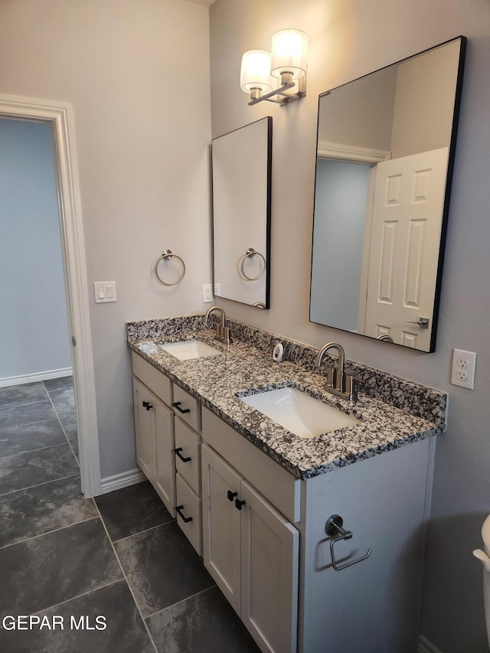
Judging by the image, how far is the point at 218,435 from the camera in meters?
1.56

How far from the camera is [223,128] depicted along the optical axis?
2.37 m

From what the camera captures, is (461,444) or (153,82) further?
(153,82)

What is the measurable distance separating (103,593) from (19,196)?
354cm

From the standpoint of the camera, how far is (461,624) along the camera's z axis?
137 cm

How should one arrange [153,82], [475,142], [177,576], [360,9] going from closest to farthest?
[475,142]
[360,9]
[177,576]
[153,82]

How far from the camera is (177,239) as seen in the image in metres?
2.49

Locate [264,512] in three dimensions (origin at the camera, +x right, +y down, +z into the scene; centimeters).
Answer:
(6, 55, 129)

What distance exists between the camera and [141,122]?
7.51ft

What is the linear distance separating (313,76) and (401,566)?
181 cm

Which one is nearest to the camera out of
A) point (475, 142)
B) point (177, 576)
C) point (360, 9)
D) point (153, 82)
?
point (475, 142)

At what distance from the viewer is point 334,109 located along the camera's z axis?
163cm

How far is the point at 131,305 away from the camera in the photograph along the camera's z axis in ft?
7.90

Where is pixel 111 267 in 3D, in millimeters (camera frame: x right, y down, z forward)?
(-709, -313, 2316)

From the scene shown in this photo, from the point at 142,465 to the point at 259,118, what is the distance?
193 centimetres

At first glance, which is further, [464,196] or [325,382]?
[325,382]

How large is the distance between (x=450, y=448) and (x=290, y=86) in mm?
1399

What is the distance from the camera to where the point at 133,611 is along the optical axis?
5.61ft

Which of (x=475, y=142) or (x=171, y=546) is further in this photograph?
(x=171, y=546)

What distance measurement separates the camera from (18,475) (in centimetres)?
265

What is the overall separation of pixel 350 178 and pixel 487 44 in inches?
21.8

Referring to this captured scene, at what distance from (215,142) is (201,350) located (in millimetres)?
1161

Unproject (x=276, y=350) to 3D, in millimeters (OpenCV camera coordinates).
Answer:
(148, 110, 2029)
